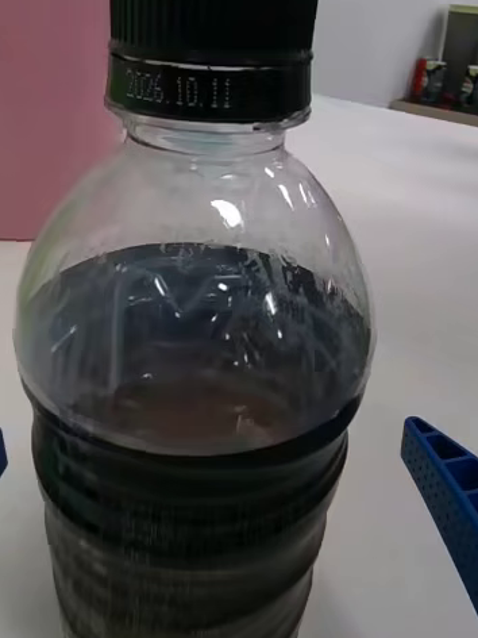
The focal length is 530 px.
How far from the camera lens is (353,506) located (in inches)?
8.55

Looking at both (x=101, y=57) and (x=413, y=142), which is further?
(x=413, y=142)

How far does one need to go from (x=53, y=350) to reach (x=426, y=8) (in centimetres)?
162.9

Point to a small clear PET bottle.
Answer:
(199,353)

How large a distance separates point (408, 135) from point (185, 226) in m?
0.711

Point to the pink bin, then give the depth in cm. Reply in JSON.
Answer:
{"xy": [2, 42], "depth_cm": 31.1}

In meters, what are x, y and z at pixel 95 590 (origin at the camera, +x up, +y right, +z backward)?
(-0.055, -0.029, -0.109)

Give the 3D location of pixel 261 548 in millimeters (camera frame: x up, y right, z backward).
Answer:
(-41, 4, -99)

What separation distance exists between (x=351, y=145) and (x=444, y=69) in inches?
41.41

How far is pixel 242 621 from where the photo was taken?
0.372 ft

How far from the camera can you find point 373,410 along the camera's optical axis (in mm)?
263

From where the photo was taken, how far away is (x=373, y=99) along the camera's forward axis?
135.0 centimetres

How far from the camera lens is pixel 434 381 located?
0.930ft

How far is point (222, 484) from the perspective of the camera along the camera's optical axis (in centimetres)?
8.6

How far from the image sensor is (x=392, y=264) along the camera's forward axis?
1.293 feet

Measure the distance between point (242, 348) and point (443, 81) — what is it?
168.7 cm

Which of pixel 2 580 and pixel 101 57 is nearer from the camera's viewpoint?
pixel 2 580

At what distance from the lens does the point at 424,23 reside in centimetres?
141.8

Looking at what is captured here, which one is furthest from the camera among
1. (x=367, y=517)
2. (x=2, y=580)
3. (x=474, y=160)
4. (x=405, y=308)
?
(x=474, y=160)
